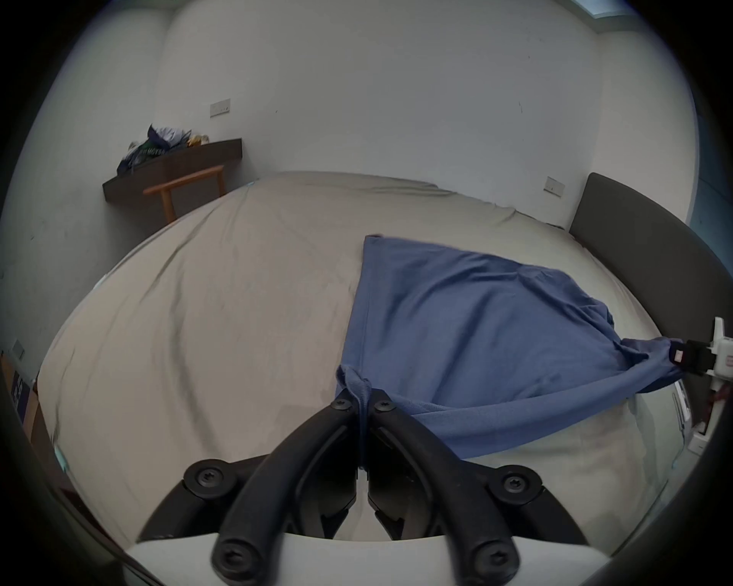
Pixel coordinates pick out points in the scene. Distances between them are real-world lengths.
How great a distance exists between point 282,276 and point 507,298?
37.7cm

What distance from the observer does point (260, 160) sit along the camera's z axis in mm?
1089

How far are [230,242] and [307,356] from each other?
350mm

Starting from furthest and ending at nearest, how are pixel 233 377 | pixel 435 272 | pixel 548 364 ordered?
pixel 435 272 > pixel 548 364 > pixel 233 377

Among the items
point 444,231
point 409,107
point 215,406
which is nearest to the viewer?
point 215,406

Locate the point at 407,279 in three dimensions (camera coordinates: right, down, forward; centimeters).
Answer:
(5.9, -2.1, 31.5)

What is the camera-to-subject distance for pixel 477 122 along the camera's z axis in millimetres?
838

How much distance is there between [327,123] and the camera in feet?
3.09

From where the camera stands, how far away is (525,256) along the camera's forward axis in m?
0.54

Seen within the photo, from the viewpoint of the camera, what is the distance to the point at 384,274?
13.33 inches

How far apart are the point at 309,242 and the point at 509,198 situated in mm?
1282

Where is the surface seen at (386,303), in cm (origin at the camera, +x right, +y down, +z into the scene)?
(2.6, 1.2, 28.4)

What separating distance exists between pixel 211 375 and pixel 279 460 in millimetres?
205

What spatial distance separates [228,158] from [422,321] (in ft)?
4.59

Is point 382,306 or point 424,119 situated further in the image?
point 424,119

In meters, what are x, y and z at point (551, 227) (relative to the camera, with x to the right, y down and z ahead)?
(1.169, -0.421, 1.013)

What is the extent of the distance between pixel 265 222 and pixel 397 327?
449 millimetres

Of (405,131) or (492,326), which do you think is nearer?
(492,326)

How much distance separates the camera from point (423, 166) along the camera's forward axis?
1.05m

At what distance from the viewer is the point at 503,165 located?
96.1 cm

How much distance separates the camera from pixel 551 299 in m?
0.33

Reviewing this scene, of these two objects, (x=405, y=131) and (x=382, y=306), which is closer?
(x=382, y=306)

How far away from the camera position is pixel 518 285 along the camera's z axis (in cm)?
35.4
